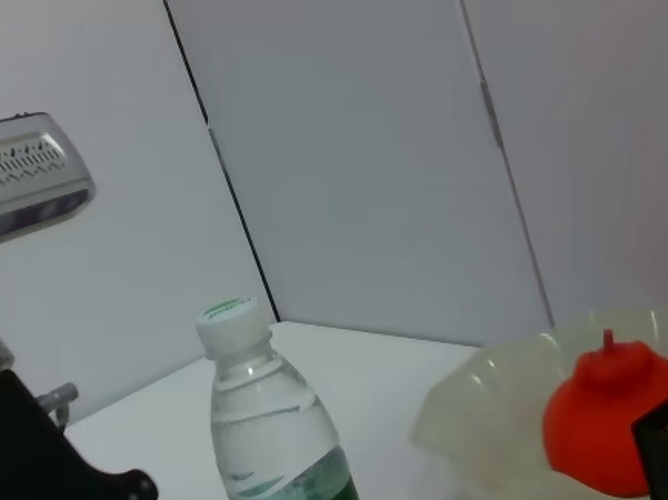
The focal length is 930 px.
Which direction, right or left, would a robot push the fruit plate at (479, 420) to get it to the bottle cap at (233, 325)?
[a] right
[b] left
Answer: [b] left
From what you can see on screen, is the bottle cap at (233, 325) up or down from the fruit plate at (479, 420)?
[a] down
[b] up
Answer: [b] up
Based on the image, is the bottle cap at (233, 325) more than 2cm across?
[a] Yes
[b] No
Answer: [a] Yes
